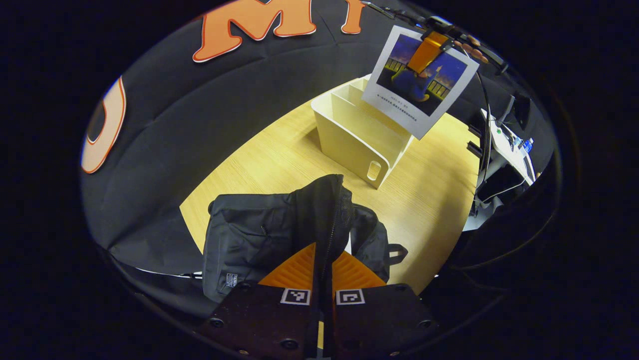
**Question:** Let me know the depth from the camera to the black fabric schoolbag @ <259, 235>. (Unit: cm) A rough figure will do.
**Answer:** 32

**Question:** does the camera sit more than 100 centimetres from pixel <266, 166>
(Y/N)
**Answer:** N

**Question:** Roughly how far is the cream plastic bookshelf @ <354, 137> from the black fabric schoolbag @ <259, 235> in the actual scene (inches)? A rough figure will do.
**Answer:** 12

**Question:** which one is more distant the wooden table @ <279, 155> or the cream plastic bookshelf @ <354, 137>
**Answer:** wooden table

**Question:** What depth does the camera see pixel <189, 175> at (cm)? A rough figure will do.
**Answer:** 42

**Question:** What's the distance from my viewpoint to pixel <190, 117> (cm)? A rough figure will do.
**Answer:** 29

